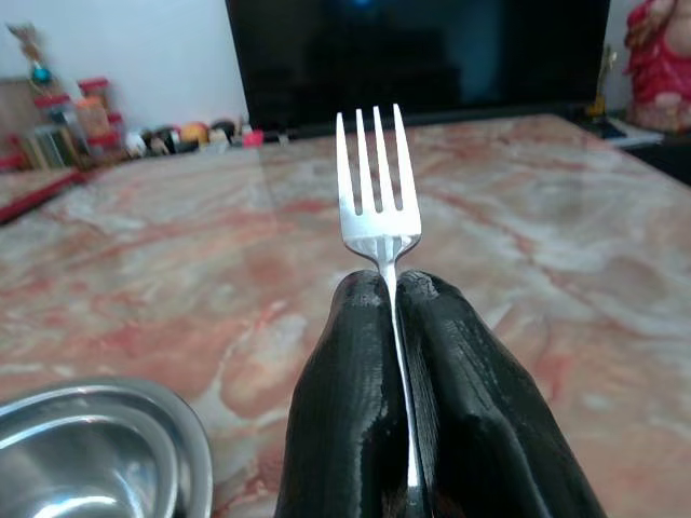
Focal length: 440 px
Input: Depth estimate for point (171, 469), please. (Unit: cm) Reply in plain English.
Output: In camera coordinates, point (171, 469) has a depth of 17.9 centimetres.
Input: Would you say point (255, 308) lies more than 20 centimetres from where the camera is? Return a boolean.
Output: True
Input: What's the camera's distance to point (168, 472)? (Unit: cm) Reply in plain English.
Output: The depth of point (168, 472) is 17.9 centimetres.
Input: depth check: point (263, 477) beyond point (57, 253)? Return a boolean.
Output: False
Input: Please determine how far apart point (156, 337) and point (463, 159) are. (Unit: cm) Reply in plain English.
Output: From point (156, 337) to point (463, 159) it is 48.3 centimetres.
